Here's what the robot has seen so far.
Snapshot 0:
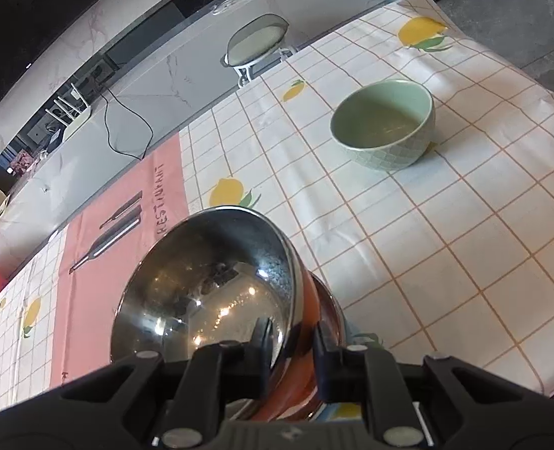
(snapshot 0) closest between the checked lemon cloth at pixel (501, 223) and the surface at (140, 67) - the checked lemon cloth at pixel (501, 223)
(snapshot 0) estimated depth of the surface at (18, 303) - 0.61 metres
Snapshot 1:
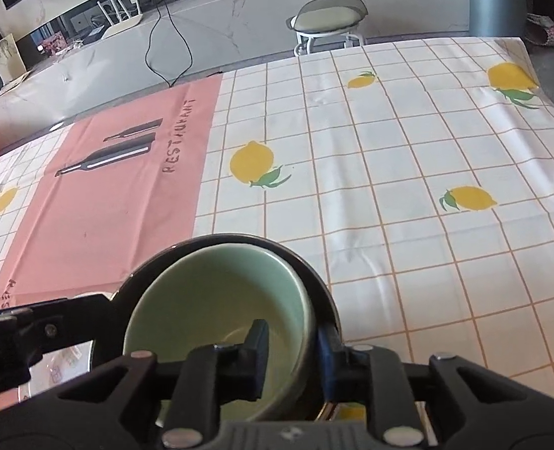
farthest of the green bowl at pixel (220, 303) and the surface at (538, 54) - the surface at (538, 54)
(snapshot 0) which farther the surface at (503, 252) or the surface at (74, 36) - the surface at (74, 36)
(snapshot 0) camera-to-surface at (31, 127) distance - 1.59 metres
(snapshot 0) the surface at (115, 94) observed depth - 1.42 metres
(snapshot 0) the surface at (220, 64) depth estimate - 1.45 metres
